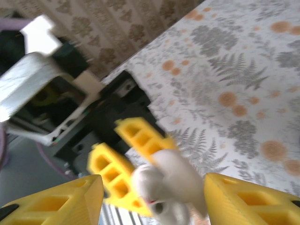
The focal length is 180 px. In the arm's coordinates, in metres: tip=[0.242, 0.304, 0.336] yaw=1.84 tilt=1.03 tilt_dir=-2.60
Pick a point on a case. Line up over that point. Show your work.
Case: pixel (180, 171)
Spot straight below the gripper: (162, 185)
Gap right in the picture ≈ 0.011 m
Gap up in the picture ≈ 0.007 m
Picture right, in the arm's axes = (cos(yaw), sin(yaw)) = (cos(1.84), sin(1.84)) = (-0.266, 0.964)
Picture up, in the arm's axes = (-sin(yaw), cos(yaw)) = (-0.964, -0.266)
Move = gap right × picture right + gap up × picture up = 0.011 × (-0.266, 0.964) + 0.007 × (-0.964, -0.266) = (-0.010, 0.009) m
Goal = tip + move = (0.242, 0.304) + (-0.010, 0.009) = (0.232, 0.313) m
Length of the move = √((-0.010)² + 0.009²) = 0.013 m
Lined up to begin with (within 0.02 m)? 0.013 < 0.02, so yes
